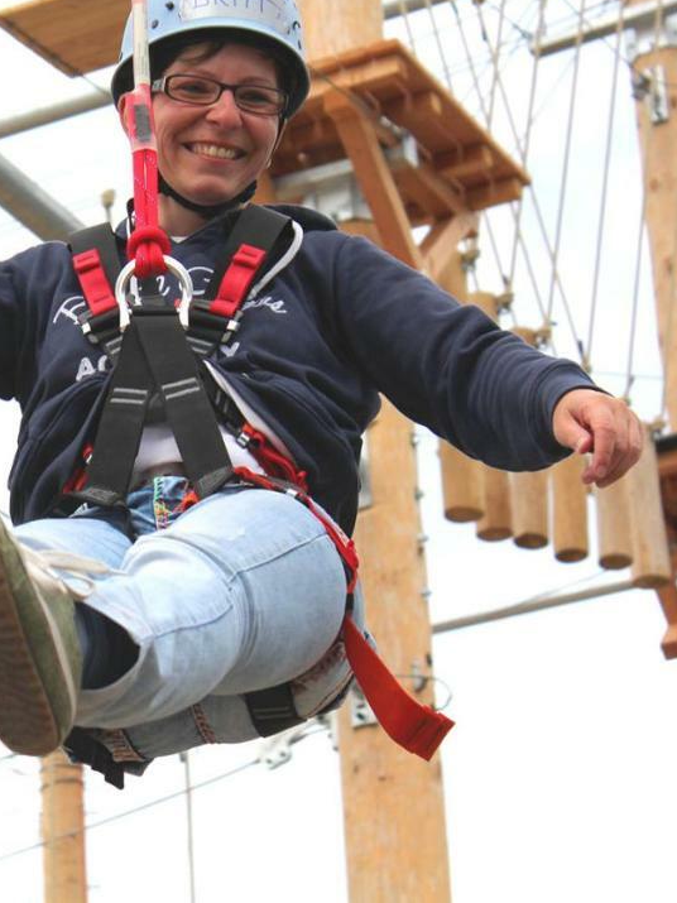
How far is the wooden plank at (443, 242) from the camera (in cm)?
1307.0
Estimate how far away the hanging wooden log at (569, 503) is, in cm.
1384.0
